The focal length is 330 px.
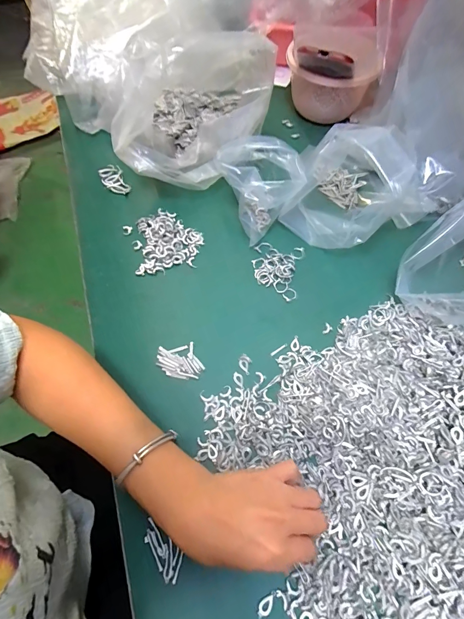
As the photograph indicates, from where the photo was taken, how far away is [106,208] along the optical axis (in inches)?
18.85

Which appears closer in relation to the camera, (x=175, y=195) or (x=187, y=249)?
(x=187, y=249)

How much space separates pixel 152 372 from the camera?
366 millimetres

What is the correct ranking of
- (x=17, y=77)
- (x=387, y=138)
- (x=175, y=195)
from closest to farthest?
1. (x=387, y=138)
2. (x=175, y=195)
3. (x=17, y=77)

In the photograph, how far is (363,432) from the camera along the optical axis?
31.9 centimetres

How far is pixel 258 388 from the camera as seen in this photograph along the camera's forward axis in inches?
14.06

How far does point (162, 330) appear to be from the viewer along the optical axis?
38.9 centimetres

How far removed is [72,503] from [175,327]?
0.227m

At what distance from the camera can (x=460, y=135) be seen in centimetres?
45.3

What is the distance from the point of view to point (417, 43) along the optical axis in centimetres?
38.2

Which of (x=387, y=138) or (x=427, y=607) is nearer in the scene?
(x=427, y=607)

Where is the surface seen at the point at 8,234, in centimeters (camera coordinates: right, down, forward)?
(-91.3, -30.7, 135.3)

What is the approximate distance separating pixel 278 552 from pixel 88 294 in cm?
33.8

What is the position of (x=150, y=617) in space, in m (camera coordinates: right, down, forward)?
(-0.068, 0.254, 0.274)

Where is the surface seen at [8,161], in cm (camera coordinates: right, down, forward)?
(-99.6, -65.9, 147.5)

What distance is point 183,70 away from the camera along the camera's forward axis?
39.2 centimetres

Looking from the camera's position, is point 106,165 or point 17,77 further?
point 17,77

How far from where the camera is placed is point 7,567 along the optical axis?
7.09 inches

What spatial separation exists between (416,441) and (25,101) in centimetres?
211.0

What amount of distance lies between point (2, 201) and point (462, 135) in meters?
1.560

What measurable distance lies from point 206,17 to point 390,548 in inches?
29.36

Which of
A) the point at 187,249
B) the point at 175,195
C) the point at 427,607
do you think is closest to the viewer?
the point at 427,607

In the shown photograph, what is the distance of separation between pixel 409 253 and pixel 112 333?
0.354 m
